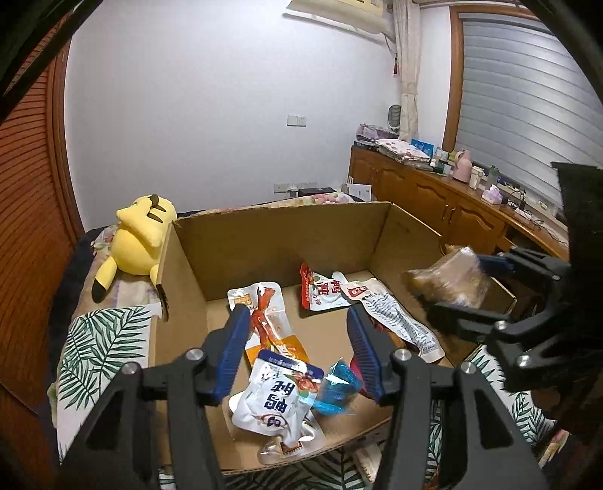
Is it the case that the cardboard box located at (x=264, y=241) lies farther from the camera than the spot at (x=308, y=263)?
Nope
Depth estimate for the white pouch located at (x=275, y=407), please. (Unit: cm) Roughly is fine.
About 16 cm
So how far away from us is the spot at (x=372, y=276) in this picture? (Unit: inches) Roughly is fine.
About 15 in
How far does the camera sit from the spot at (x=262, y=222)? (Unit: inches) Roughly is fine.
About 11 in
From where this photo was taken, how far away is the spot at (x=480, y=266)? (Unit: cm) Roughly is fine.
About 15 cm
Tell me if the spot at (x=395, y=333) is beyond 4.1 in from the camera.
Yep
